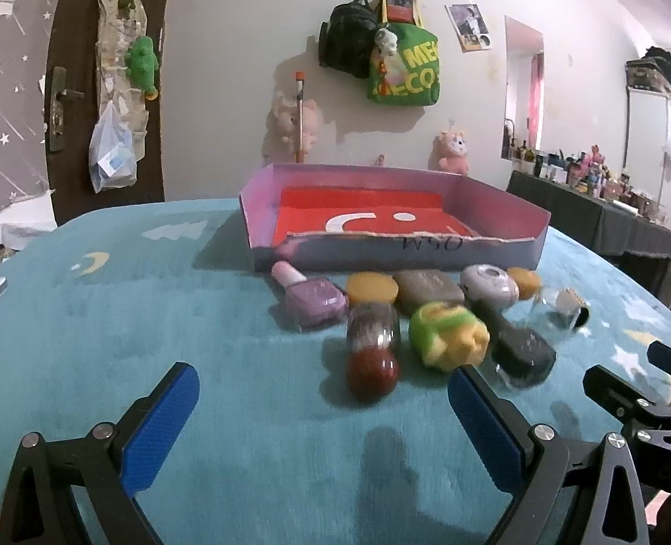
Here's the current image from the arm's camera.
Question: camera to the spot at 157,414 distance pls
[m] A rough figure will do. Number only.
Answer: 0.07

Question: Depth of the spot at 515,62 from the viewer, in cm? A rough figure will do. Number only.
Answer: 113

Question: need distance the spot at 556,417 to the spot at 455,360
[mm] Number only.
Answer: 74

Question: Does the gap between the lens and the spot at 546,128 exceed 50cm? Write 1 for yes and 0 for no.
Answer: 1

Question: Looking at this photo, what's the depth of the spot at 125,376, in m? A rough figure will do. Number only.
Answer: 0.13

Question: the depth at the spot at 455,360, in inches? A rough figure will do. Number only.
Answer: 6

